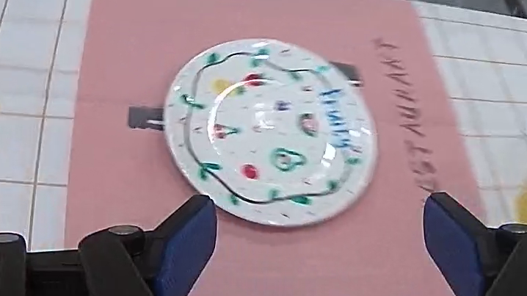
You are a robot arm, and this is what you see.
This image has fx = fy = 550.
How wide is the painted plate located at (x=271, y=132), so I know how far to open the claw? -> 14.4cm
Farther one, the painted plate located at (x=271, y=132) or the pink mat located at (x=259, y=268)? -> The painted plate
